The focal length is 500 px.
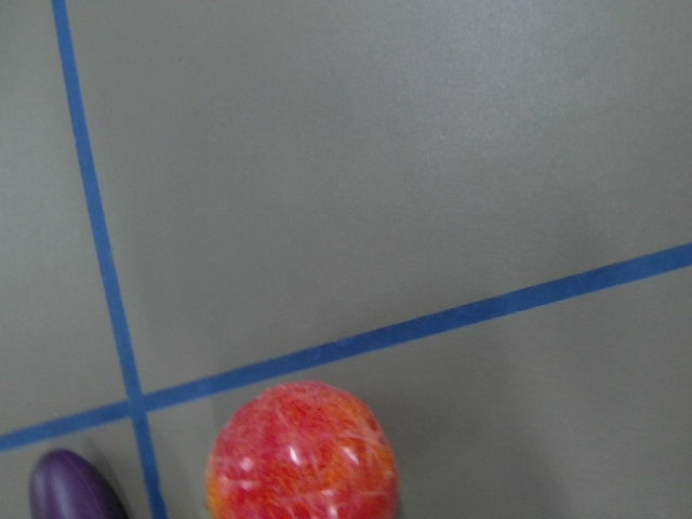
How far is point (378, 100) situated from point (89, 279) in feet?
0.64

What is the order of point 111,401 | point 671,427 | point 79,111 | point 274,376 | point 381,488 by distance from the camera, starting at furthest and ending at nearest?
point 79,111, point 111,401, point 274,376, point 671,427, point 381,488

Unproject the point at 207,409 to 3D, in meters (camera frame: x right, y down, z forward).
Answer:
(-0.075, 0.082, 0.268)

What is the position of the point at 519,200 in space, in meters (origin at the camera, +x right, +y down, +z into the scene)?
(0.084, -0.028, 0.241)

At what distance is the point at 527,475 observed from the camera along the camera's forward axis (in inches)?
8.99

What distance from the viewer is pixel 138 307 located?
11.19 inches

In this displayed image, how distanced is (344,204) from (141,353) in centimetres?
14.2

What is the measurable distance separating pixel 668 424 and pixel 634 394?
18mm

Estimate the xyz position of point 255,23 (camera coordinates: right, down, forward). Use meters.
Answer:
(-0.052, -0.134, 0.284)

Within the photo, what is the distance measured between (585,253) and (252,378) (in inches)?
6.96

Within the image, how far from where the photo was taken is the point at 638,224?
228 millimetres

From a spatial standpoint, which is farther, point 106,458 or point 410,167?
point 106,458

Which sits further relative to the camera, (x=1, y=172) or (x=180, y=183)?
(x=1, y=172)

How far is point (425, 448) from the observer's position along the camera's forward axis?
240 mm

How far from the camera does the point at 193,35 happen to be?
11.53 inches

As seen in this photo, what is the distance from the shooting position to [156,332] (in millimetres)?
280

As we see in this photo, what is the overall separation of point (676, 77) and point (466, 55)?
0.318 feet

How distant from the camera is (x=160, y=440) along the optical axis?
273 millimetres

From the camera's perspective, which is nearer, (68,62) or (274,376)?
(274,376)

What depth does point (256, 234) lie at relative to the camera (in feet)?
0.89

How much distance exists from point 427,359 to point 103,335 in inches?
7.30

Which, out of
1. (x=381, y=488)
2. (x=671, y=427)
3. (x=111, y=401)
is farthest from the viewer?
(x=111, y=401)

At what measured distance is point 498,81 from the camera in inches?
9.80
